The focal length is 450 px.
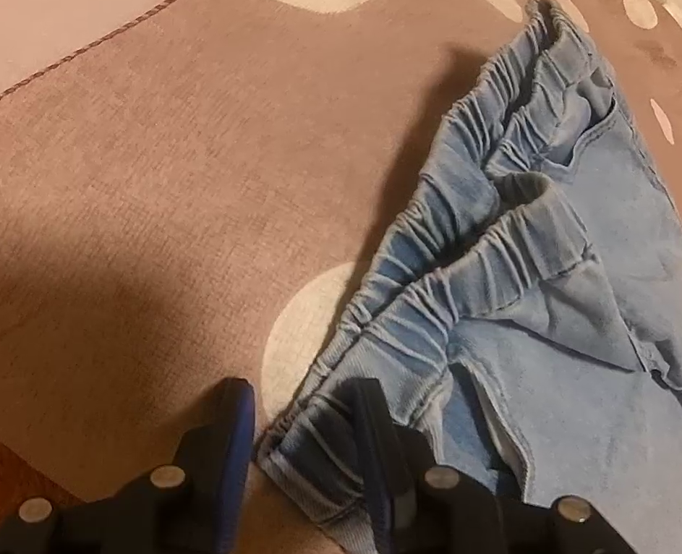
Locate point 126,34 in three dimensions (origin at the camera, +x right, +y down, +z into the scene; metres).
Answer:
(-0.071, -0.083, 0.121)

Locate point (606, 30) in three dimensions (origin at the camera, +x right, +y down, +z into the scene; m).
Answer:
(0.349, -0.316, 0.431)

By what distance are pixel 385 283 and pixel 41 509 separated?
111 millimetres

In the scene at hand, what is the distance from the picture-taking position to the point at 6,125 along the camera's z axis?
9.5cm

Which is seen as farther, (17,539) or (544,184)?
(544,184)

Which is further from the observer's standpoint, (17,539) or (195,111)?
(195,111)

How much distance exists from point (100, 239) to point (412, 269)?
94 mm

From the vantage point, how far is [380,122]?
0.167 metres

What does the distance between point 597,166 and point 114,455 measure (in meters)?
0.277

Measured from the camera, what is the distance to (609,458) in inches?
7.19

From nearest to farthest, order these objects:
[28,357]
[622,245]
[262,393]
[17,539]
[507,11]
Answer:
[17,539], [28,357], [262,393], [622,245], [507,11]

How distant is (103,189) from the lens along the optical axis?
0.107 meters

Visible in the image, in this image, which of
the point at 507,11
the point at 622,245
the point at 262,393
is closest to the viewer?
the point at 262,393

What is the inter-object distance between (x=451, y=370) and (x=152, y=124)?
12.4 cm

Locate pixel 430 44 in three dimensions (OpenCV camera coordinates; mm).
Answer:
(48, -120, 204)

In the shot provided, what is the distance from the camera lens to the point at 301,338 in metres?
0.127

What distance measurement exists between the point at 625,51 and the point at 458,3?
39.0 cm

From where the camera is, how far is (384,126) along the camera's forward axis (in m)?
0.167

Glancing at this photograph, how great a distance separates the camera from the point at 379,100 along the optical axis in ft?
0.558

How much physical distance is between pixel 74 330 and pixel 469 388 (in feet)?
0.410

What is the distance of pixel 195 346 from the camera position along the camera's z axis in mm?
112

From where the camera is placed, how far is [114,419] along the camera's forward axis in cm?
9.9
